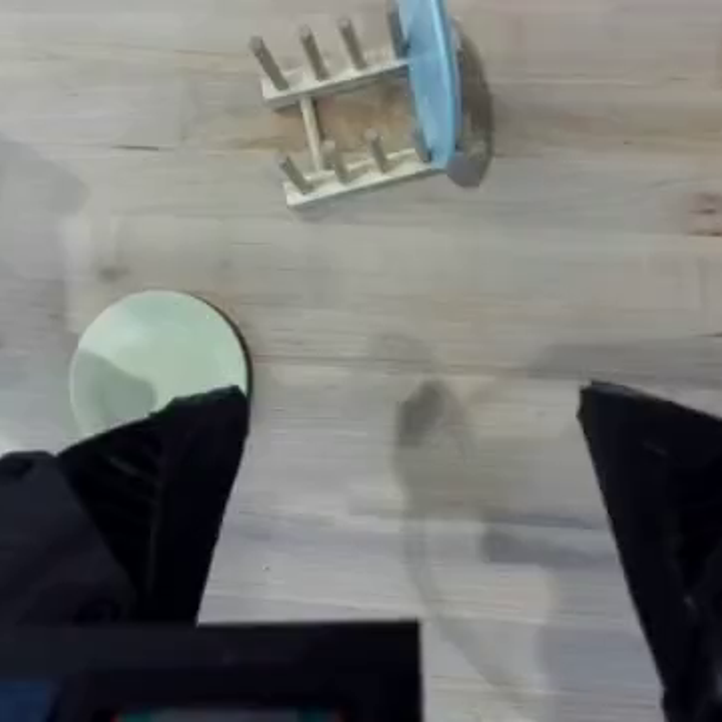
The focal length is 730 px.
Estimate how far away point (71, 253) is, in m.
0.48
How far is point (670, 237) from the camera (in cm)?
44.2
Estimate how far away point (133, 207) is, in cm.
47.6
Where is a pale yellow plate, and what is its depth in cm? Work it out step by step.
Location: (161, 351)
Edges: (71, 375), (236, 331)
Span in the image = √((236 - 71)² + (375 - 331)²) = 171 px
Actual span ≈ 11.2 cm
Depth = focal length × actual span / span in the image = 730 × 11.2 / 171 = 47.8 cm
